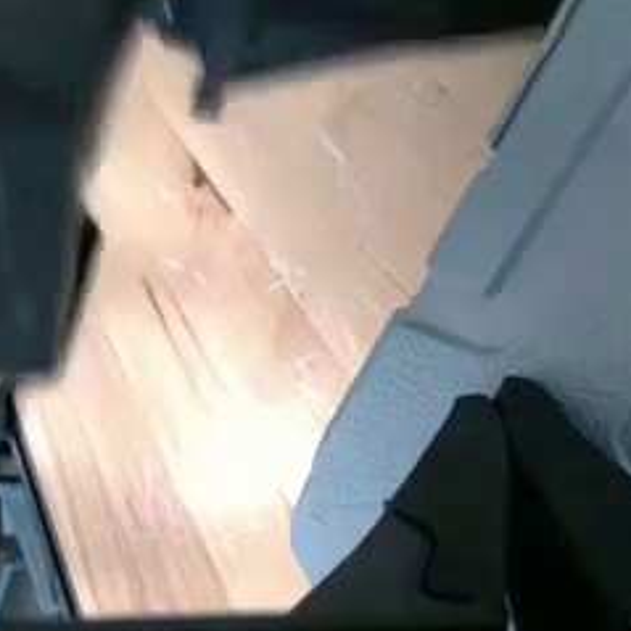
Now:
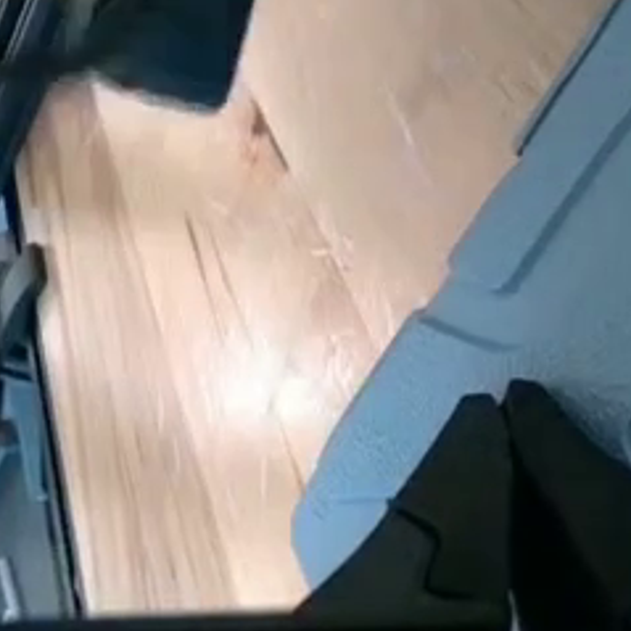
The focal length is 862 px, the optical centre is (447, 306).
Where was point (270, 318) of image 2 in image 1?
[237, 358]
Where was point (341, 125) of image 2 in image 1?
[274, 160]
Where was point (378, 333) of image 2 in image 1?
[343, 354]
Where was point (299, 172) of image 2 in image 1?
[243, 213]
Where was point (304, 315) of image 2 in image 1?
[268, 347]
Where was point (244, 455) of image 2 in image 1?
[233, 497]
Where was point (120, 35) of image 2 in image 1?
moved
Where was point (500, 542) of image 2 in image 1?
on the gripper
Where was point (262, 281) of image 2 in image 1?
[224, 324]
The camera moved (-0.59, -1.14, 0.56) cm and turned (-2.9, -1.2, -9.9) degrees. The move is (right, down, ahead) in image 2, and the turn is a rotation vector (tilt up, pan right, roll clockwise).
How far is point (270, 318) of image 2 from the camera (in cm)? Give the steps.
Match in image 1: (237, 358)
Lens distortion: small
Corrected for the turn = (237, 358) rotated by (2.9, 1.2, 9.9) degrees = (254, 279)
Parallax in y = 279 − 318 = -39 px
Pixels from centre = 279 − 306 = -27 px
Depth = (focal length × move down − pixels from centre × move ahead) ÷ parallax = (862 × (-1.14) − (-27) × 0.56) ÷ (-39) = (-982.68 − (-15.12)) ÷ (-39) = -967.56 ÷ (-39) = 24.8 cm
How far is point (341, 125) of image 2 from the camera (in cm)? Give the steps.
Match in image 1: (274, 160)
Lens distortion: small
Corrected for the turn = (274, 160) rotated by (2.9, 1.2, 9.9) degrees = (322, 89)
Parallax in y = 89 − 125 = -36 px
Pixels from centre = 89 − 306 = -217 px
Depth = (focal length × move down − pixels from centre × move ahead) ÷ parallax = (862 × (-1.14) − (-217) × 0.56) ÷ (-36) = (-982.68 − (-121.52)) ÷ (-36) = -861.16 ÷ (-36) = 23.9 cm
